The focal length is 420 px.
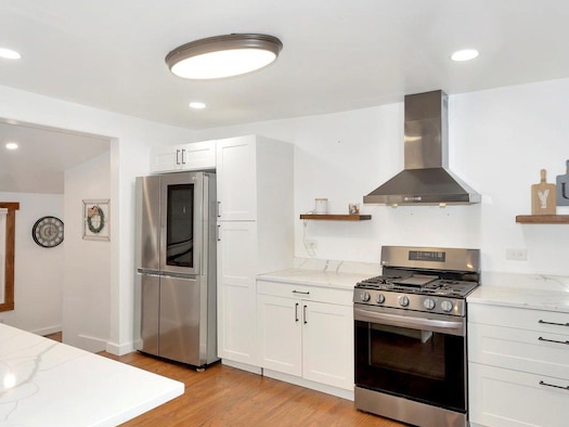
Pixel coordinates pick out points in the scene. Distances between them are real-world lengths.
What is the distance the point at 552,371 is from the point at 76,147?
15.5ft

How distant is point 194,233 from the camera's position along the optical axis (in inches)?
147

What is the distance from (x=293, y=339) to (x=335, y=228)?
109cm

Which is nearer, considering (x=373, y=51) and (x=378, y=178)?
(x=373, y=51)

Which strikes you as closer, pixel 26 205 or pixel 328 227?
pixel 328 227

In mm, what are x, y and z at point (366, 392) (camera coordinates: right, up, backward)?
(581, -1268, -2962)

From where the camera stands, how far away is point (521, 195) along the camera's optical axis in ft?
10.0

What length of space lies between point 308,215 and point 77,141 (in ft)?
8.79

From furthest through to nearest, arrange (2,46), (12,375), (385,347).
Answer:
(385,347)
(2,46)
(12,375)

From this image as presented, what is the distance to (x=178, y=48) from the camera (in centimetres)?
236

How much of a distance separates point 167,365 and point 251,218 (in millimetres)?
1592

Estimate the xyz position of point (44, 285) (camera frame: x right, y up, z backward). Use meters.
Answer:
(-3.37, -1.01, -5.78)

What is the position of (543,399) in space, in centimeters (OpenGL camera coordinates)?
(149, -107, -244)

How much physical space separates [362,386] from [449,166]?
1803 mm

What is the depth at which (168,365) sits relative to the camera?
384cm

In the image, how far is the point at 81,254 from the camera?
193 inches

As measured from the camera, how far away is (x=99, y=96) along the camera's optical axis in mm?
3384

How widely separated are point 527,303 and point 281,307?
5.84ft

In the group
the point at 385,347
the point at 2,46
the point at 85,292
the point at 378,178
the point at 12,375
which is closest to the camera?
the point at 12,375

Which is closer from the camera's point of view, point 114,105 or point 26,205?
point 114,105

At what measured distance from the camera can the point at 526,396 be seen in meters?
2.49

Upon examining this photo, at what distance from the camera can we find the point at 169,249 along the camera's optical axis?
3.88 metres

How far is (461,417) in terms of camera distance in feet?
8.56
